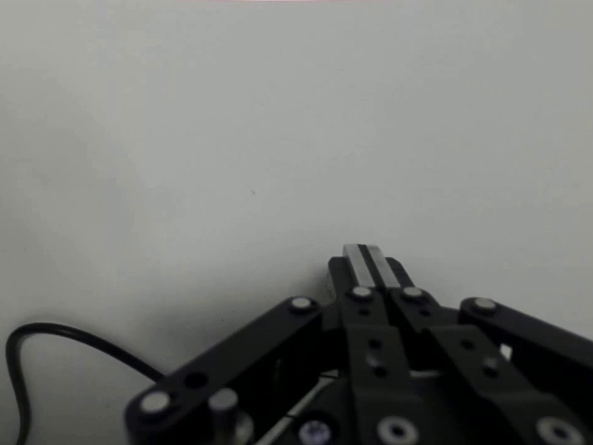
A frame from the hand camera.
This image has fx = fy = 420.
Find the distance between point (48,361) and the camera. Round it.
30 cm.
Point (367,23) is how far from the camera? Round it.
16 cm.
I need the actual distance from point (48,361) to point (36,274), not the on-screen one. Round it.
9 cm.
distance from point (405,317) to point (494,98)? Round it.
11 cm.
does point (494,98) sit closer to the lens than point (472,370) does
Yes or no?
No.
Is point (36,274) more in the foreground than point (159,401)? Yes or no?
No.
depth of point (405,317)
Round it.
12 cm.
